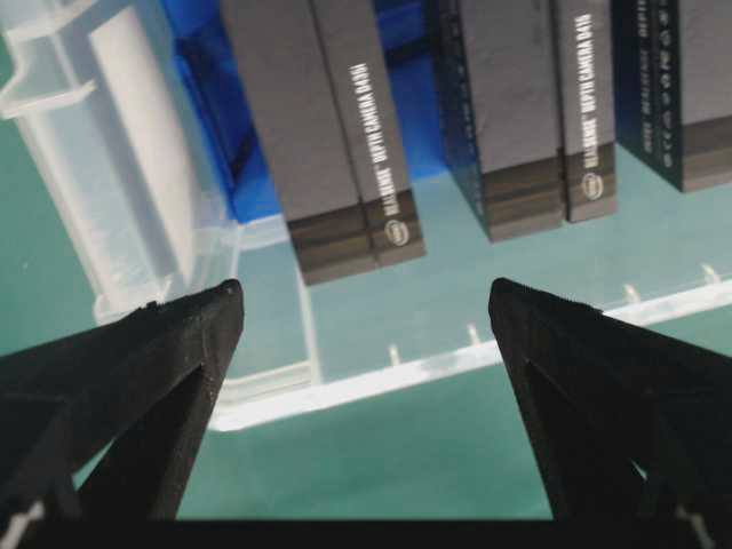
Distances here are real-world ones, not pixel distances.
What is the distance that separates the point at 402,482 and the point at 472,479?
0.050m

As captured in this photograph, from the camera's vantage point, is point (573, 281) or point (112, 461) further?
point (573, 281)

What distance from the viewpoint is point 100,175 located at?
0.729ft

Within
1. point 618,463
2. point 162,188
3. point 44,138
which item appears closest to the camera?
point 618,463

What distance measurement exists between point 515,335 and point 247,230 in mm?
238

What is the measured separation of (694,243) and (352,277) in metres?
0.138

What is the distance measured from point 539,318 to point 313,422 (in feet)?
1.163

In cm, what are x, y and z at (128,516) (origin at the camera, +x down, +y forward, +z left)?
(4.2, 12.3, 3.8)

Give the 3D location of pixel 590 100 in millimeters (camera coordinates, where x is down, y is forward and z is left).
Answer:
(-64, 275, -90)

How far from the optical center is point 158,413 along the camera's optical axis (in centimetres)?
13.8

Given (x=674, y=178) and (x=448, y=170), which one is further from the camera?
(x=448, y=170)

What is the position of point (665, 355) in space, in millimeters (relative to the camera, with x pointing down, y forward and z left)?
(13, 107, -46)

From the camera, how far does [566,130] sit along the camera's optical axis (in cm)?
28.0

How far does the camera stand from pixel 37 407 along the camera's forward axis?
0.307 feet

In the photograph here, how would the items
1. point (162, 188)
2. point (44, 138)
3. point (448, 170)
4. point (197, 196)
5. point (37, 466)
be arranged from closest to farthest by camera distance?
point (37, 466) → point (44, 138) → point (162, 188) → point (197, 196) → point (448, 170)

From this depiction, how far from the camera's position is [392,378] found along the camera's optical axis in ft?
0.867

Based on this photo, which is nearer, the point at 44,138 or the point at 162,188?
the point at 44,138

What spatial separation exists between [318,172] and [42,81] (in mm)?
104

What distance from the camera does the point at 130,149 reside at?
0.238 m

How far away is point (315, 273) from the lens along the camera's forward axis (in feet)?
0.971

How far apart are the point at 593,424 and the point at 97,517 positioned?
0.080 metres

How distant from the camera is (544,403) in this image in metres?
0.136

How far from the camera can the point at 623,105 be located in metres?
0.328
